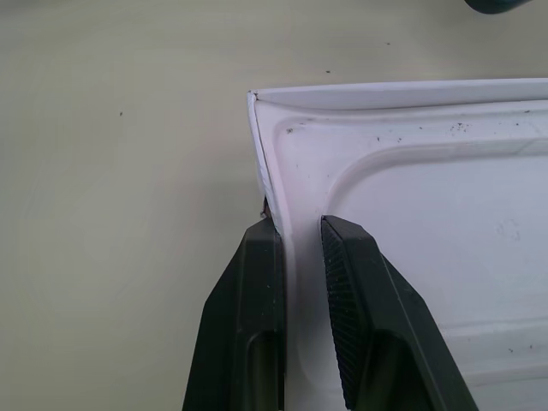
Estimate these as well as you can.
Q: How far is point (391, 177) from where the picture was taken (inches)? A rough figure will do. Number only.
A: 4
Q: Determine whether point (458, 155) or point (348, 381) is closer to the camera.
A: point (348, 381)
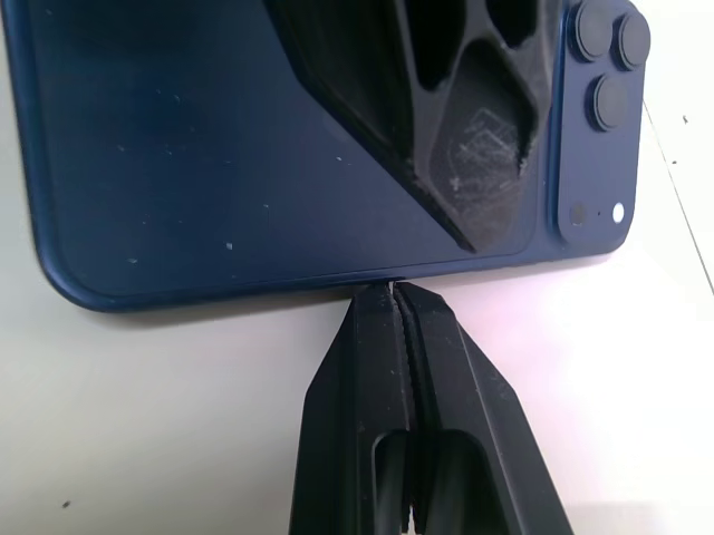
Q: How far is point (370, 303) from where the picture was taken (inches)? A rough figure will do. Number only.
A: 3
Q: Determine whether point (684, 115) or point (590, 113) is closer to the camera.
A: point (590, 113)
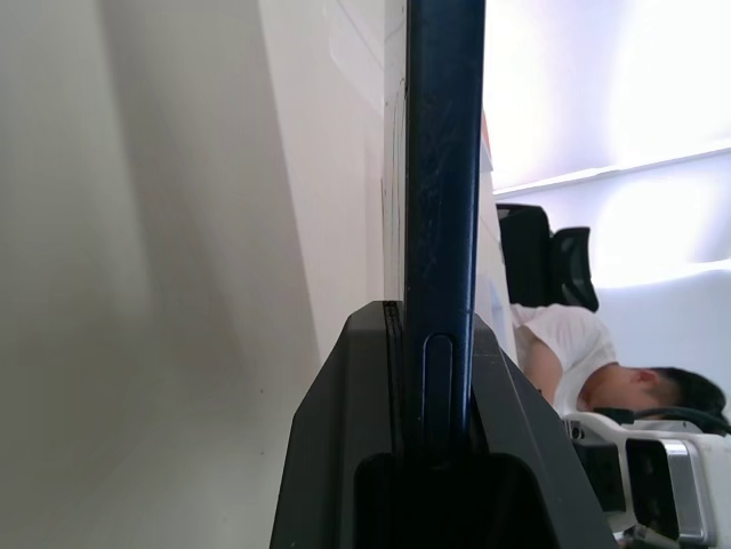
Q: How far is point (252, 21) from where the picture was taken (inches)? A rough figure will do. Number only.
A: 6
Q: Determine whether point (619, 429) or point (283, 17) is closer to the camera.
A: point (283, 17)
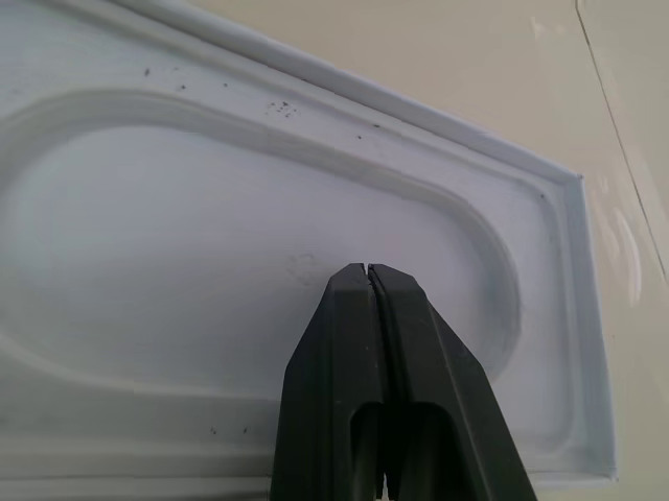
Q: How far is point (21, 267) from where the picture was taken (inches)? A rough figure will do. Number only.
A: 3
Q: Determine whether point (554, 261) or point (84, 38) is closer to the camera.
A: point (84, 38)
